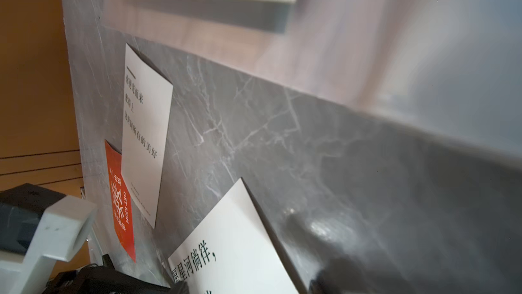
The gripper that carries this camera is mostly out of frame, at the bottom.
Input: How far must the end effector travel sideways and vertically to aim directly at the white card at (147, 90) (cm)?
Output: left: 8.2; up: 6.3
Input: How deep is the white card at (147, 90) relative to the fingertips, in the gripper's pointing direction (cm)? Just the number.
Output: 12.1
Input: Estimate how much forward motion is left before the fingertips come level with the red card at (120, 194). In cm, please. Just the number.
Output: 18.3
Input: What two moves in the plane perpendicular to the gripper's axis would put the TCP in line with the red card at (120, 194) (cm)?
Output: left: 17.4; down: 7.0
